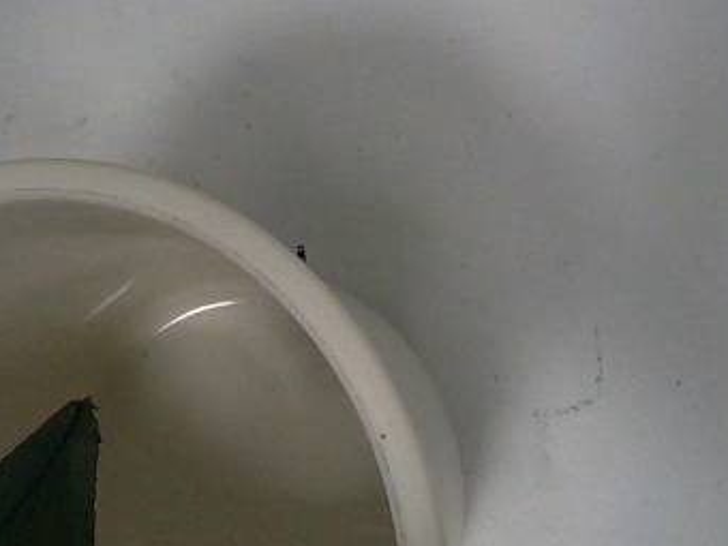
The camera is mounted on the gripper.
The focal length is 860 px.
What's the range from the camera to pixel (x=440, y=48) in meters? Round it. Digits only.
0.18
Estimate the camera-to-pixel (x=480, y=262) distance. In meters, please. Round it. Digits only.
0.18
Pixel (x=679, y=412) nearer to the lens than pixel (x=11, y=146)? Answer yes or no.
yes
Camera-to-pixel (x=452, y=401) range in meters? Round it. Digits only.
0.17
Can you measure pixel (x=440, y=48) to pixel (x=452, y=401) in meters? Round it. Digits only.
0.07
